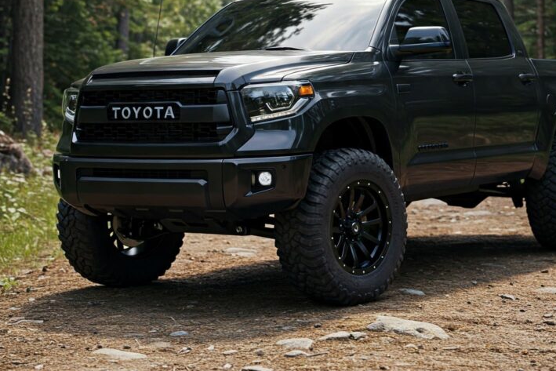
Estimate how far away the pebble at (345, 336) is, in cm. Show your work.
Edge pixels: (321, 337), (366, 336)
Physical size ≈ 26.4 cm
Apparent size = √((366 - 321)² + (337 - 336)²) = 45 px
Focal length ≈ 970 px
Depth = focal length · physical size / apparent size = 970 · 26.4 / 45 = 569.1 cm
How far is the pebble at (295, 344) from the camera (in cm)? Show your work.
Edge pixels: (276, 343), (313, 343)
Physical size ≈ 21.1 cm
Apparent size = 313 - 276 = 37 px
Depth = focal length · physical size / apparent size = 970 · 21.1 / 37 = 553.2 cm
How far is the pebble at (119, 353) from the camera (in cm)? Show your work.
Edge pixels: (94, 351), (145, 359)
Physical size ≈ 29.2 cm
Apparent size = √((145 - 94)² + (359 - 351)²) = 52 px
Depth = focal length · physical size / apparent size = 970 · 29.2 / 52 = 544.7 cm
